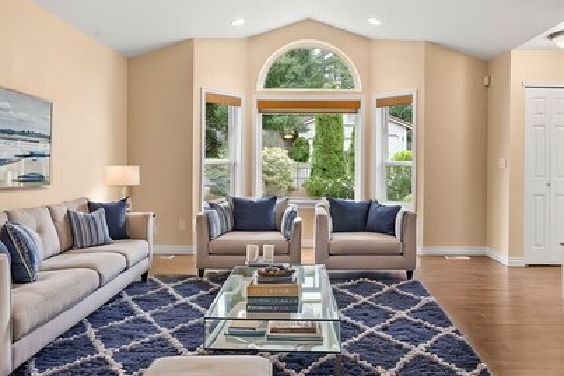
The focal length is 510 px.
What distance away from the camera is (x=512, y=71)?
19.0 ft

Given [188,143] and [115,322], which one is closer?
[115,322]

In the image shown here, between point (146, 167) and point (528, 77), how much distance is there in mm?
4815

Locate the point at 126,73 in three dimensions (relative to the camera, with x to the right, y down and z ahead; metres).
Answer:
(-2.00, -1.49, 6.60)

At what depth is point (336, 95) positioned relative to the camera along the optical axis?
6835mm

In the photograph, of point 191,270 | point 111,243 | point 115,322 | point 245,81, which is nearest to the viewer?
point 115,322

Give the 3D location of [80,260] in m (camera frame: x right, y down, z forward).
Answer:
(-1.52, 0.55, 3.96)

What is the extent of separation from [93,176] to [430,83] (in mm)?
4216

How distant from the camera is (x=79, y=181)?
5419 millimetres

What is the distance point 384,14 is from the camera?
5603 millimetres

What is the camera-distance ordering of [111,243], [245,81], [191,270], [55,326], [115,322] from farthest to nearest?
1. [245,81]
2. [191,270]
3. [111,243]
4. [115,322]
5. [55,326]

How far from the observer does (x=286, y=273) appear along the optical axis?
3.42 metres

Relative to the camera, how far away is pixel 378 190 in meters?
6.83

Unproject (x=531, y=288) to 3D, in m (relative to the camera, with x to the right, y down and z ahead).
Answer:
(2.44, 0.98, 4.88)

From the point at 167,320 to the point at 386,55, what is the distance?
14.7 feet

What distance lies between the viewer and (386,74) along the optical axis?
6626 mm

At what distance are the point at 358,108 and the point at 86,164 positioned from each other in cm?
350

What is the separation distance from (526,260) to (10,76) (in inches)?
222

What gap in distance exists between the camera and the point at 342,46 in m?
6.74

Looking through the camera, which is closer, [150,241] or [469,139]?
[150,241]

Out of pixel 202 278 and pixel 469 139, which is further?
pixel 469 139

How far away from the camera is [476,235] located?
6.48 m

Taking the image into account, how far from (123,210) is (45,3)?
2.01m
